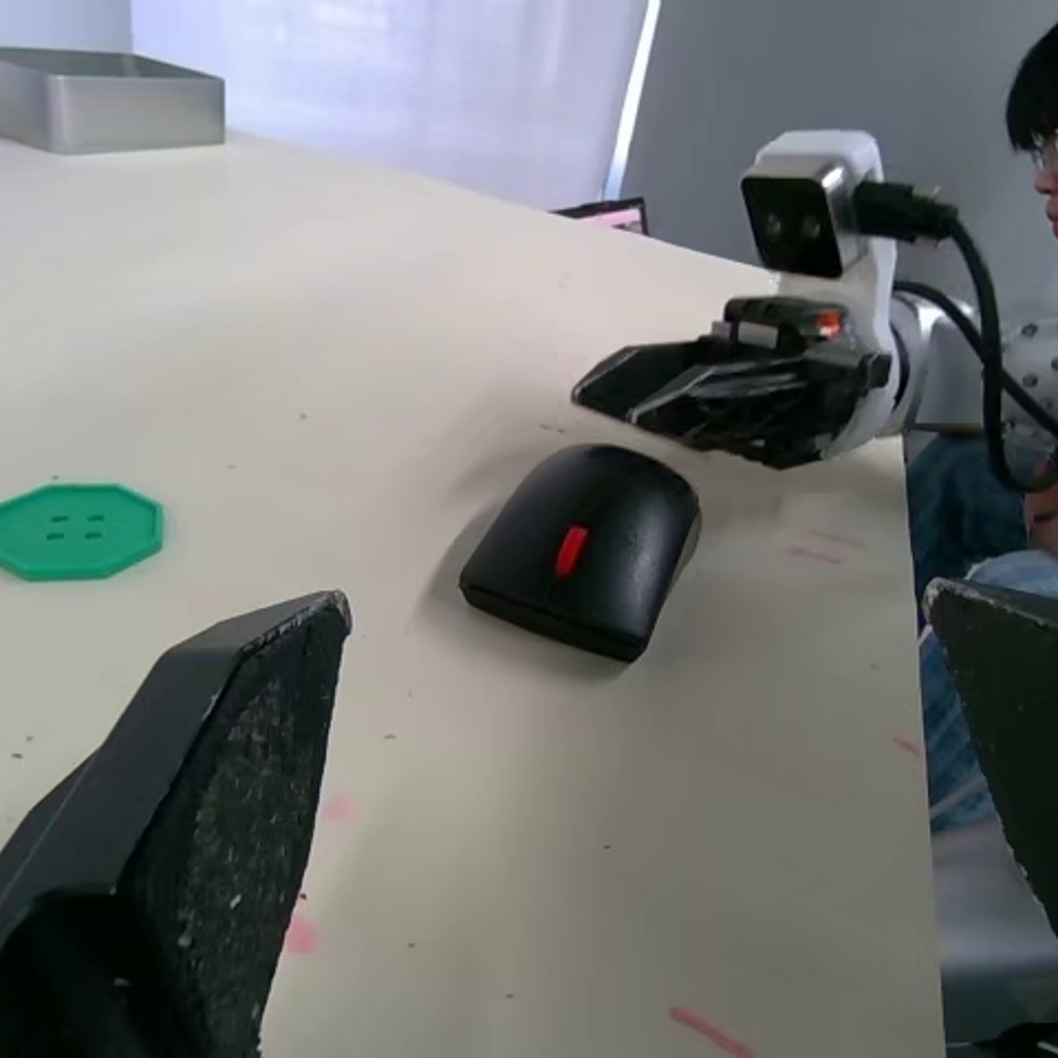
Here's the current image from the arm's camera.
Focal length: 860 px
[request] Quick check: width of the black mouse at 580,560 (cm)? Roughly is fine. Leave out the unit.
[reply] 6
